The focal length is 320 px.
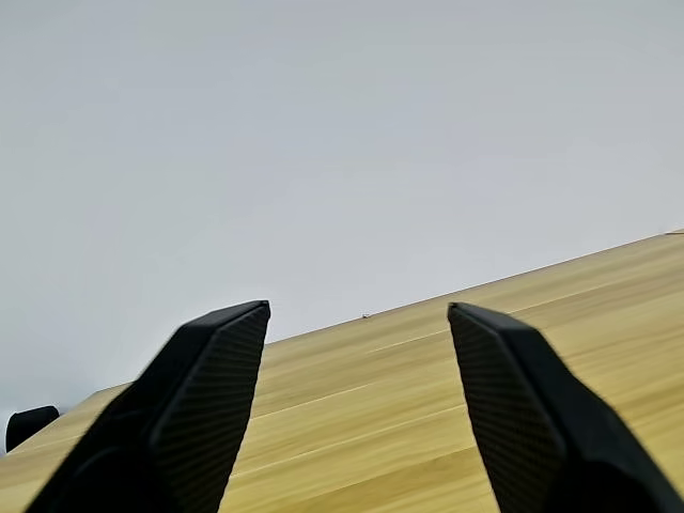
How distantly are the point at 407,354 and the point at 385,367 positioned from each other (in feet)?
0.165

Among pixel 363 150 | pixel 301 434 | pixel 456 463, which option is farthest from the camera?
pixel 363 150

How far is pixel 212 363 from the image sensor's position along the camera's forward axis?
66 mm

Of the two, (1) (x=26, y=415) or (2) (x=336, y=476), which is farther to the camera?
(1) (x=26, y=415)

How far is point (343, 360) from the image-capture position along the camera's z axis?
1.938ft

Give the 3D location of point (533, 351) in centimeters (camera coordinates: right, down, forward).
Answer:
(3.7, 1.4, 6.5)

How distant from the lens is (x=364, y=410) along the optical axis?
1.400 ft

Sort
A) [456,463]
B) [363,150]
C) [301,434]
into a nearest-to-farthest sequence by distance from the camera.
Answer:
[456,463], [301,434], [363,150]

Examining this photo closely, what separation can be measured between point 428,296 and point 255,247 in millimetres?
415

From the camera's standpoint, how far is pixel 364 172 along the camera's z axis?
0.690 m

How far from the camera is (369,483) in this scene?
311 millimetres

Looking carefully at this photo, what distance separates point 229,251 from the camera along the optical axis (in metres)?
0.699

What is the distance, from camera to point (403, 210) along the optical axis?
71.5 centimetres

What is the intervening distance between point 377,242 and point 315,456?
468mm

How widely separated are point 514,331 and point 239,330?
63 mm

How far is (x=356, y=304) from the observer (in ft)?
2.463

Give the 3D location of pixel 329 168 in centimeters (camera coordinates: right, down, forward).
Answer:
(-3.7, -23.3, 68.1)

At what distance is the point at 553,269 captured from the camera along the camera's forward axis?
82.1cm

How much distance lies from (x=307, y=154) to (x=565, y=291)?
1.975 feet

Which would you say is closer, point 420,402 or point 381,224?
point 420,402

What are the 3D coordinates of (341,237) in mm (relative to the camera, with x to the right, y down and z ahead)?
(-13, -91, 714)

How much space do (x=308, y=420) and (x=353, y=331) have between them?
1.008ft
